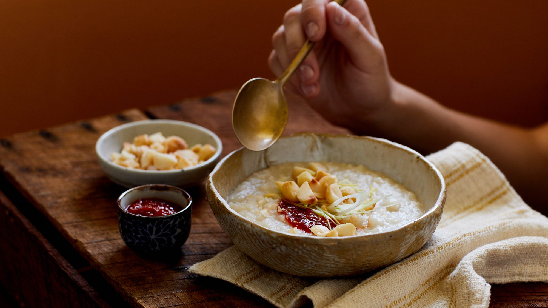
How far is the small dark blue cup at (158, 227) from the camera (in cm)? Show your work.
Edge pixels: (118, 219), (191, 219)
True size ≈ 5.6 cm
Size in pixels = 191 − 118 = 73 px
Focal length ≈ 1450 px
Distance from the camera = focal length × true size / size in pixels = 1450 × 5.6 / 73 = 111.2 cm
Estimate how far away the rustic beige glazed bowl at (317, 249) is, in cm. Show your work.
Edge pixels: (206, 194), (443, 207)
True size ≈ 17.7 cm
Size in pixels = √((443 − 206)² + (207 − 194)²) = 237 px
Distance from the camera = focal length × true size / size in pixels = 1450 × 17.7 / 237 = 108.3 cm
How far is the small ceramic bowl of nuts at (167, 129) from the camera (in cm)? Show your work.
Edge pixels: (95, 150), (222, 150)
True size ≈ 10.8 cm
Size in pixels = 222 − 95 = 127 px
Distance from the camera = focal length × true size / size in pixels = 1450 × 10.8 / 127 = 123.3 cm
